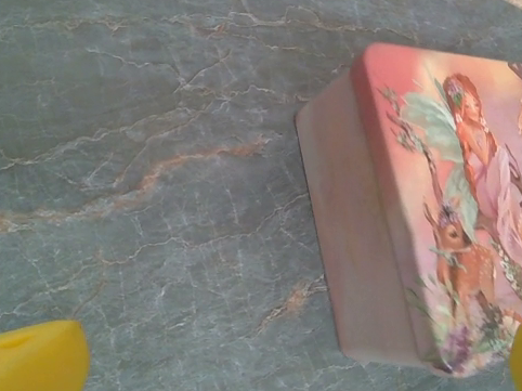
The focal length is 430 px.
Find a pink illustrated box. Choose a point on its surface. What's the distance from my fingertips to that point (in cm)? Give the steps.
Where the fingertips would meet: pixel (297, 341), depth ~ 9.4 cm
Pink illustrated box: pixel (474, 209), depth ~ 23.7 cm
Forward = object depth - fingertip depth = 23.7 - 9.4 = 14.3 cm
Right of the fingertips ~ 10.1 cm
Down from the fingertips ~ -2.0 cm
Distance = sqrt(forward**2 + right**2 + down**2) = sqrt(14.3**2 + 10.1**2 + (-2.0)**2) = 17.6 cm
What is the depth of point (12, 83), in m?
0.220
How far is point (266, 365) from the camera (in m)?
0.243
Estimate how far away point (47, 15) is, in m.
0.238
